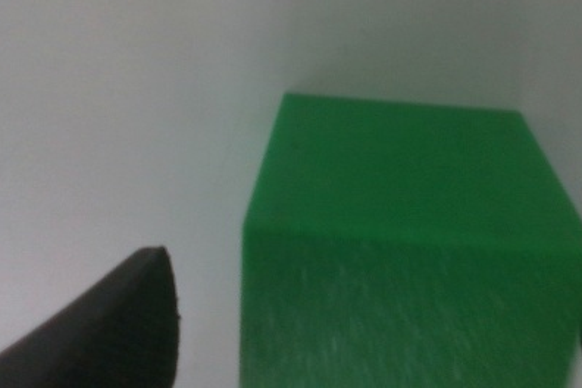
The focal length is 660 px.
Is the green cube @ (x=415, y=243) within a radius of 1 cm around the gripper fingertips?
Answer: no
